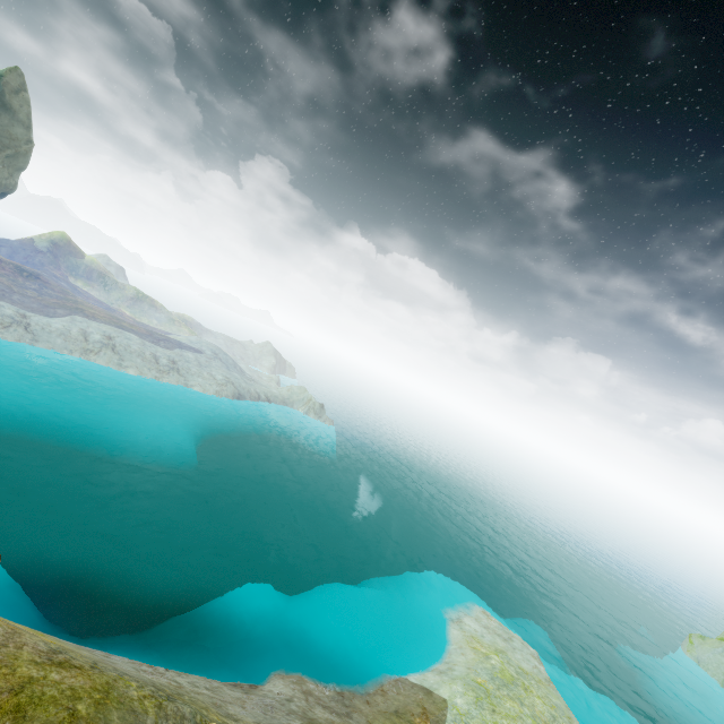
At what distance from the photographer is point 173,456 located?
3503 cm

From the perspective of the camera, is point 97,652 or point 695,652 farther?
point 695,652

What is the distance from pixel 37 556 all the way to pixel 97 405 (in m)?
12.6

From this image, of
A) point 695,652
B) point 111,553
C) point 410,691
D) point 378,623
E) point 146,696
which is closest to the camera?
point 146,696

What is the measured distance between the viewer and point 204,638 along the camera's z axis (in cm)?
1730

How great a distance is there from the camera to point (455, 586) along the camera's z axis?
28.2 meters

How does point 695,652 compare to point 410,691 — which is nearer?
point 410,691

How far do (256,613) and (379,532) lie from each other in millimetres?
35631

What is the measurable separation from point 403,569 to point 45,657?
47683 millimetres

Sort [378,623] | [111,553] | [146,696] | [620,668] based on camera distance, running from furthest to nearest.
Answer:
[620,668] > [111,553] > [378,623] > [146,696]

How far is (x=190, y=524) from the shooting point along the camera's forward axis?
34.4 metres

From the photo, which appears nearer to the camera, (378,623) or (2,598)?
(2,598)

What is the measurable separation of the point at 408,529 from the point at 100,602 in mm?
44662

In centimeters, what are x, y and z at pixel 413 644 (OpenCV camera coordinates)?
(291, 1597, 2048)

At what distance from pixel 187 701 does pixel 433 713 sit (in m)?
11.9

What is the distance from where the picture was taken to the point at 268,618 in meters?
18.7

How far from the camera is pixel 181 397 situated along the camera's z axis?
145 ft

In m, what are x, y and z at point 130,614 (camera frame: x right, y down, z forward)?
(-16.18, 17.68, 25.31)

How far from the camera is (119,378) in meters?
40.0

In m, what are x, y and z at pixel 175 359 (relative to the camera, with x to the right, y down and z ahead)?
(-25.19, -0.38, 49.00)

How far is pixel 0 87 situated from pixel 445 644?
76.5 metres

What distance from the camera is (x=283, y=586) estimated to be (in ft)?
111

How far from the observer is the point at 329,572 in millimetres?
38906
